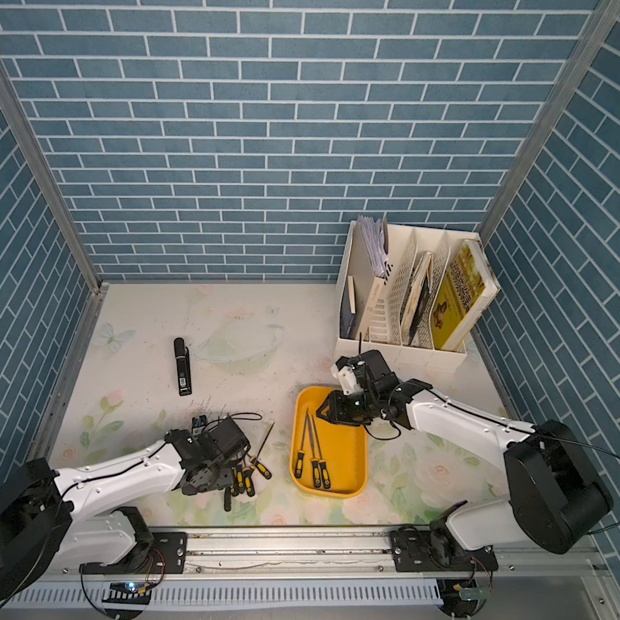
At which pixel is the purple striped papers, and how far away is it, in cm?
(374, 230), 93.6 cm
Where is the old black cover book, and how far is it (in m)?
(413, 316), 1.035 m
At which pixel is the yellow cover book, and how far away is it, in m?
(471, 289), 0.901 m
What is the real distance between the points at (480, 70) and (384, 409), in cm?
74.0
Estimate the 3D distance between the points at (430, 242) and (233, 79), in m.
0.624
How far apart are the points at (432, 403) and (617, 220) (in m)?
0.522
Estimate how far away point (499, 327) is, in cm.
107.2
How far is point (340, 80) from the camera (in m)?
0.813
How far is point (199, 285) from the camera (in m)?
1.230
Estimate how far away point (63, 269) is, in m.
1.096
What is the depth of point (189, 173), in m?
0.982
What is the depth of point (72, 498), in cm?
44.5
